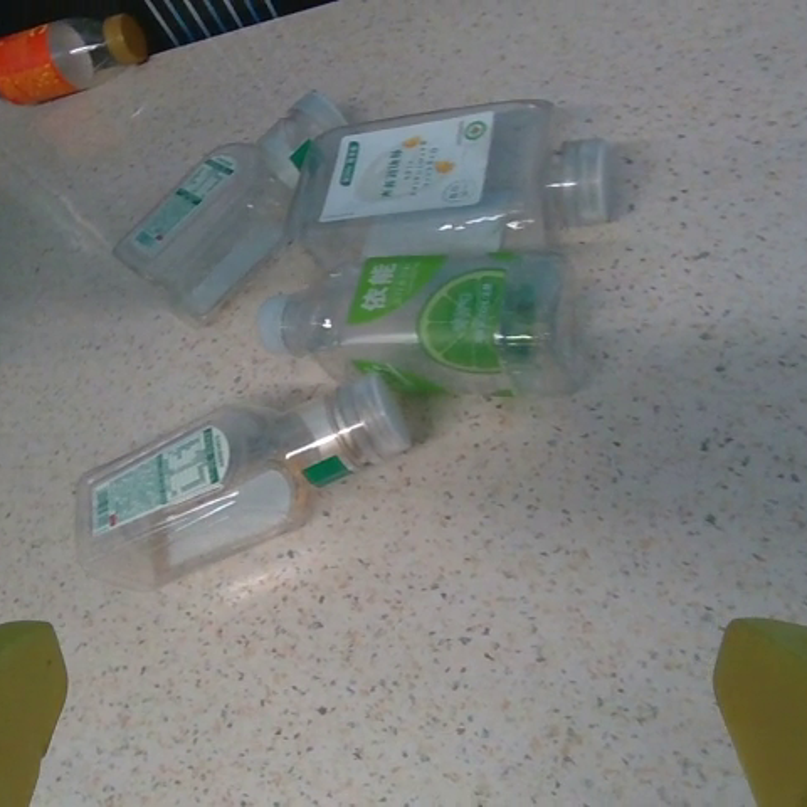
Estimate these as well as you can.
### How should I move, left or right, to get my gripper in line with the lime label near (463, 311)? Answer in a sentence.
To grasp the lime label near (463, 311), the jaws have to slide right.

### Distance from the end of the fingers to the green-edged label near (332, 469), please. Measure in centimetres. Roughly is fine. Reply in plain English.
Straight-line range from the fingertips to the green-edged label near (332, 469): 21cm.

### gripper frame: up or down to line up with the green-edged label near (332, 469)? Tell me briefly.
You'd move down.

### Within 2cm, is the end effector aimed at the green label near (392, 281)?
Yes.

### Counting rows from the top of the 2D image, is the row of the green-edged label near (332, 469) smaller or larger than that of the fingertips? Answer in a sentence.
The row number is smaller for the green-edged label near (332, 469).

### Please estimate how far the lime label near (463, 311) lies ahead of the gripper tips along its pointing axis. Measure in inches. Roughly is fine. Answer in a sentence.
Along the gripper's pointing direction, the lime label near (463, 311) lies ahead of the fingertips by 8in.

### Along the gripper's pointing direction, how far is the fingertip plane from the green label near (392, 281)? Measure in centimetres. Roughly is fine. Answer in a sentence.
The gripper's remaining advance to be level with the green label near (392, 281) is 23cm.

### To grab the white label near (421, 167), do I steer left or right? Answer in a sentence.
For alignment with the white label near (421, 167), the direction of travel is right.

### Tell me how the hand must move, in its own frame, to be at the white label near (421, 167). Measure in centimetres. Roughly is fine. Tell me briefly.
The gripper should go 2cm right, 4cm up and 29cm forward.

